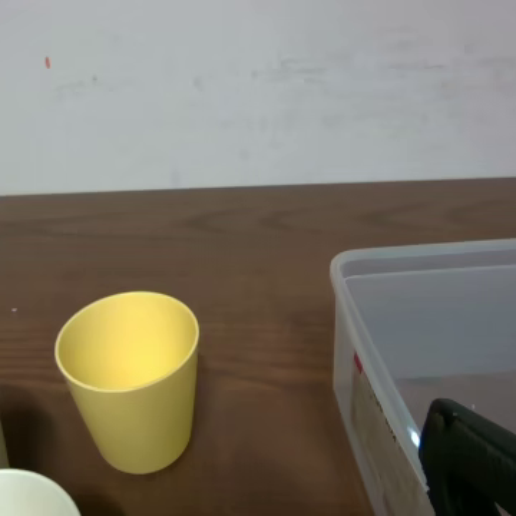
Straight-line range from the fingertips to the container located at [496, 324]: 28.4 cm.
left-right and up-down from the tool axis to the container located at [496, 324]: 19.7 cm right, 9.8 cm down.
